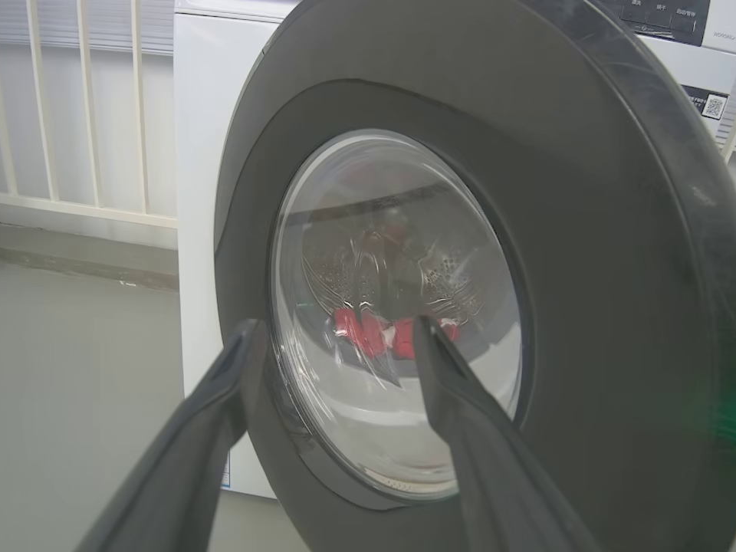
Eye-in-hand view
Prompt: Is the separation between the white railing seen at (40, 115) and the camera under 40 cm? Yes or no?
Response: No.

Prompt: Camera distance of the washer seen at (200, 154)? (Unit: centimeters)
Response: Around 42.7 cm.

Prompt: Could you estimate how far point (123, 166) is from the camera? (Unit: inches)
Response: Around 44.3 in.

